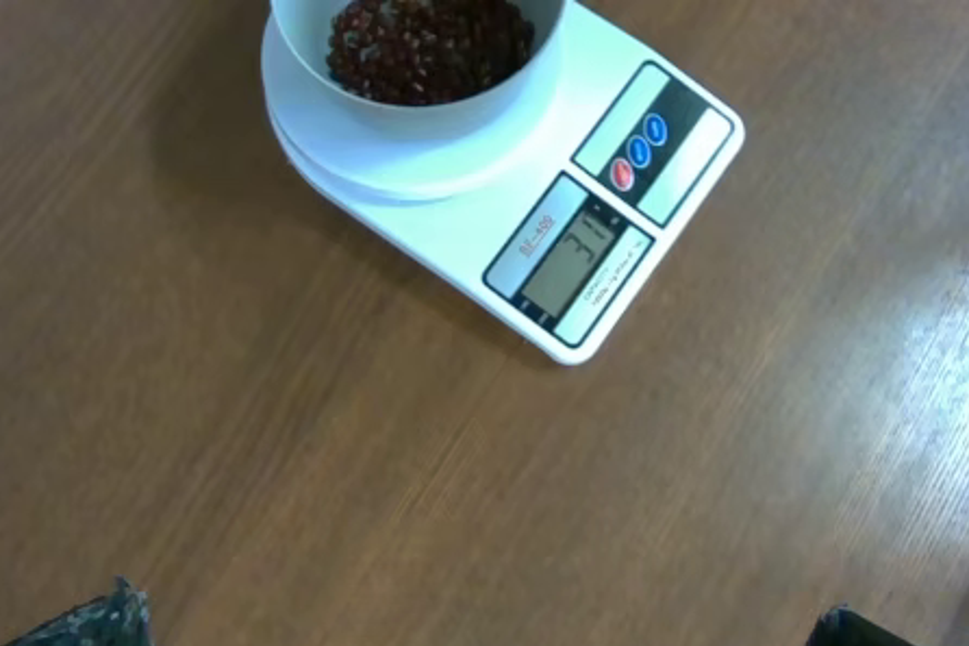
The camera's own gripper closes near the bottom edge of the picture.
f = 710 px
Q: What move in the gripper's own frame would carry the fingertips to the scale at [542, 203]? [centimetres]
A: right 2.5 / up 0.6 / forward 26.5
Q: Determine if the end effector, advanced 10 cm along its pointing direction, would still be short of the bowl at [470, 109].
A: yes
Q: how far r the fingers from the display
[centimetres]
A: 25.9
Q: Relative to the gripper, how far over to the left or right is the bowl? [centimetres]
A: left 0.7
